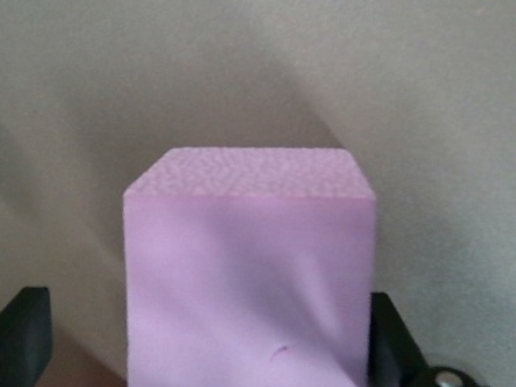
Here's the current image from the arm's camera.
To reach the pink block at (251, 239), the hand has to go right.
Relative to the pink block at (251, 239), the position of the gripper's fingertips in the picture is lower.
